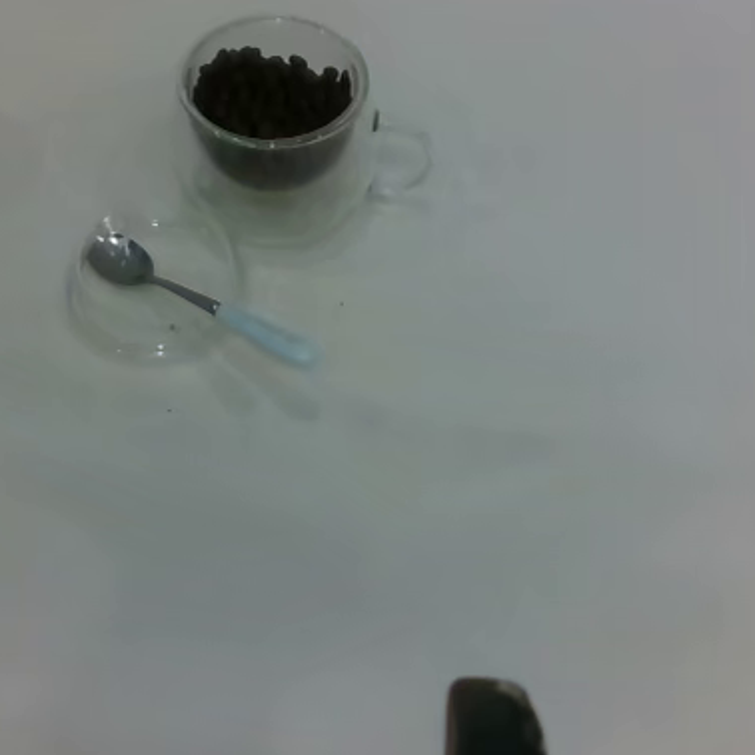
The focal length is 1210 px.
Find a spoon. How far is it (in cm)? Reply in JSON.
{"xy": [114, 254], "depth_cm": 58.8}
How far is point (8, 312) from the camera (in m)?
0.58
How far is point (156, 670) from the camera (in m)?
0.48
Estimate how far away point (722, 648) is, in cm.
49.2
